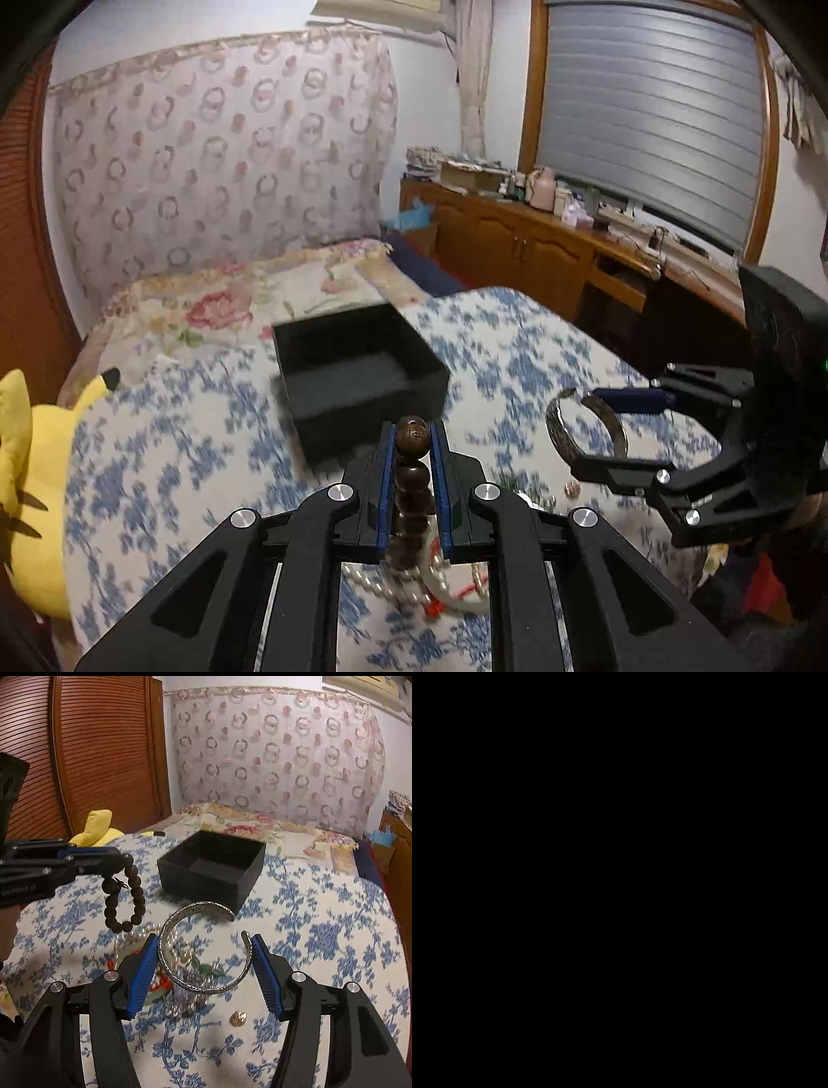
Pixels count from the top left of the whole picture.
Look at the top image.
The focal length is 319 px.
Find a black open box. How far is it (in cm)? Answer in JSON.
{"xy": [357, 372], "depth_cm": 33.0}
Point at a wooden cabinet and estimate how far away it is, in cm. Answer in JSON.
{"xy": [543, 253], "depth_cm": 136.2}
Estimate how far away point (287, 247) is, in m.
1.945
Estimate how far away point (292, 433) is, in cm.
26.0
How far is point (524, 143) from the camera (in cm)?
159.9
